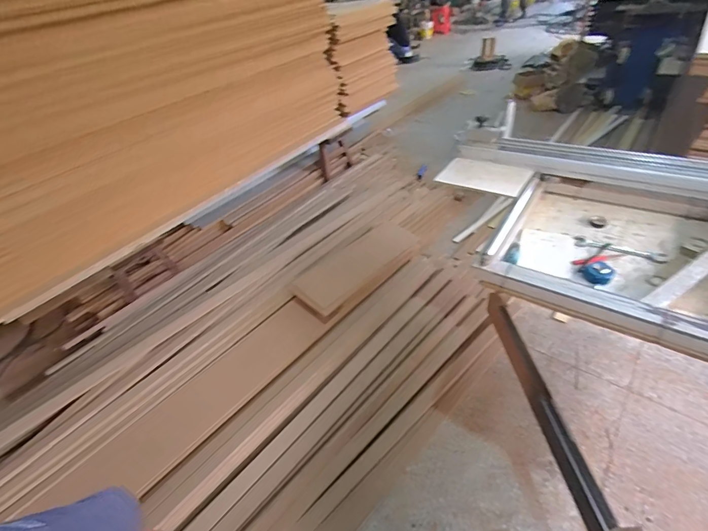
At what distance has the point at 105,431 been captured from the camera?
1.246m

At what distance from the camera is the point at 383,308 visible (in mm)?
1625

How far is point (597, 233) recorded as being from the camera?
1030 millimetres

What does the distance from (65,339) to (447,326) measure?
1.920m

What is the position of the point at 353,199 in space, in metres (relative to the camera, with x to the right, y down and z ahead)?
(-0.005, -0.431, 2.272)

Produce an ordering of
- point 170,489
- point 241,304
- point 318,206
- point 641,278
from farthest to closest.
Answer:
point 318,206 > point 241,304 > point 170,489 > point 641,278

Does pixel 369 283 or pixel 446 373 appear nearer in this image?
pixel 446 373

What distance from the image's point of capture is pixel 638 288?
0.876 m

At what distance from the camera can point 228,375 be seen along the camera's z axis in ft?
4.638

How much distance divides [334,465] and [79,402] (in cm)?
98.2

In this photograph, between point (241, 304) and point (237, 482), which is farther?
point (241, 304)

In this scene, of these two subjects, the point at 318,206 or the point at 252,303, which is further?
the point at 318,206

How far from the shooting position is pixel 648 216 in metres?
1.066

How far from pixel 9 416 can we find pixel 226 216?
1.366 meters

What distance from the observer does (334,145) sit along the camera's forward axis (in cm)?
258.4

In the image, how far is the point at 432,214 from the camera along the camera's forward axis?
2.245m

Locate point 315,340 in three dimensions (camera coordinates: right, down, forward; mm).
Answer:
(-168, 326, 1514)

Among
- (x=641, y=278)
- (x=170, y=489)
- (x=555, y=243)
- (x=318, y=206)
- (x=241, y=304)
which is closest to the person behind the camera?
(x=641, y=278)

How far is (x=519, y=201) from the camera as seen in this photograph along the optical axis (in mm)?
1084

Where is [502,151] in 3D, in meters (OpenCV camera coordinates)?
(0.533, -0.411, 1.254)

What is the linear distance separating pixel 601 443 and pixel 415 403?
2.174 feet

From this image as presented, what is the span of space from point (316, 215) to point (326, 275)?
0.596 m

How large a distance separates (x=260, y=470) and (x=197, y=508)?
0.684 ft
